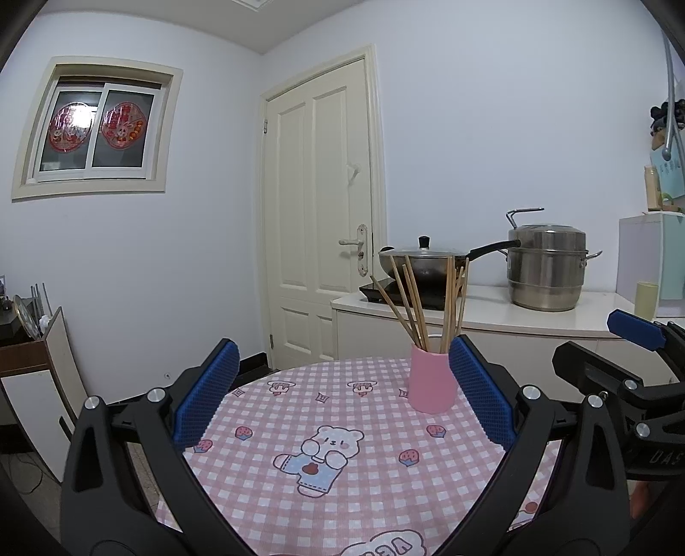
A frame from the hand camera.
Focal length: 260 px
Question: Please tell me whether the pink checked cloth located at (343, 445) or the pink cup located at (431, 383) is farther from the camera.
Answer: The more distant is the pink cup.

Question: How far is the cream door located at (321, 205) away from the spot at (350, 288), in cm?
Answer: roughly 47.4 centimetres

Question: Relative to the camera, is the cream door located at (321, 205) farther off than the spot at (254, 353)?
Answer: no

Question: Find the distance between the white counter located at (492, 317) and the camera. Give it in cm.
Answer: Approximately 58.4 centimetres.

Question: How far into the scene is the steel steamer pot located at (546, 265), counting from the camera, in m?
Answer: The depth is 0.558 metres.

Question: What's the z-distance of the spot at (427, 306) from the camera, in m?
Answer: 0.710 metres or so.

